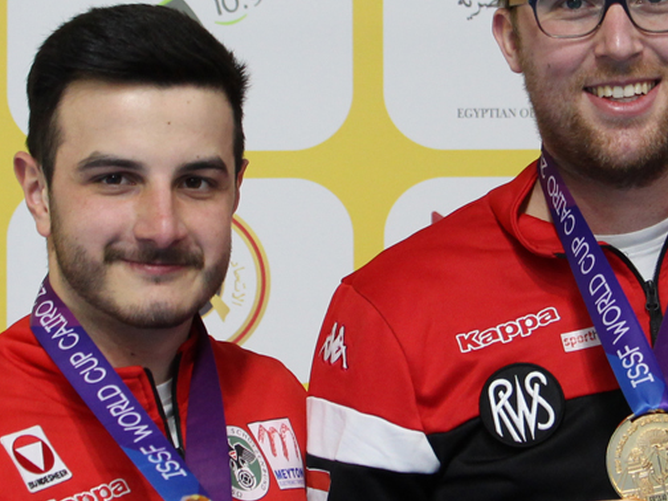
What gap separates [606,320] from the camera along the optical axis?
1.65 meters

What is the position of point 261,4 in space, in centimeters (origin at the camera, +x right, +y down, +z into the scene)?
(-17, -60, 307)

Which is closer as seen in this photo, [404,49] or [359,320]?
[359,320]

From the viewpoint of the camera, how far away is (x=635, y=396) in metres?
1.59

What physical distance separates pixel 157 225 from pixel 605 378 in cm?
64

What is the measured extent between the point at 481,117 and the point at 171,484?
5.56 feet

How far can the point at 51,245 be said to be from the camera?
1.73 m

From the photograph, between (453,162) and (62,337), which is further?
(453,162)

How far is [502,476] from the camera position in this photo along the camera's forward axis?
5.50 ft

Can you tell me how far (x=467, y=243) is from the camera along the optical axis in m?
1.84

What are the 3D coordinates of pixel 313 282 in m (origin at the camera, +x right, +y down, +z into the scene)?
(-0.04, 0.08, 3.06)

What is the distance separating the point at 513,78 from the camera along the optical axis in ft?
10.0

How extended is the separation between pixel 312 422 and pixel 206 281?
32 centimetres

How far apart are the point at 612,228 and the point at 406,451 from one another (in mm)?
445

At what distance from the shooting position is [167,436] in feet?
5.43

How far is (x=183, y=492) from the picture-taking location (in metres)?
1.57

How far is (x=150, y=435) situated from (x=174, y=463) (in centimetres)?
5

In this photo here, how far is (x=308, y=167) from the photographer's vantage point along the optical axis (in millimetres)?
3057

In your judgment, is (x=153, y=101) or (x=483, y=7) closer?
(x=153, y=101)

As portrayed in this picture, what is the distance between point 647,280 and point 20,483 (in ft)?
2.92

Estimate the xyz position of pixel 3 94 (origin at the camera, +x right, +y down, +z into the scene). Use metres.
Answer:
(-0.79, -0.37, 3.13)
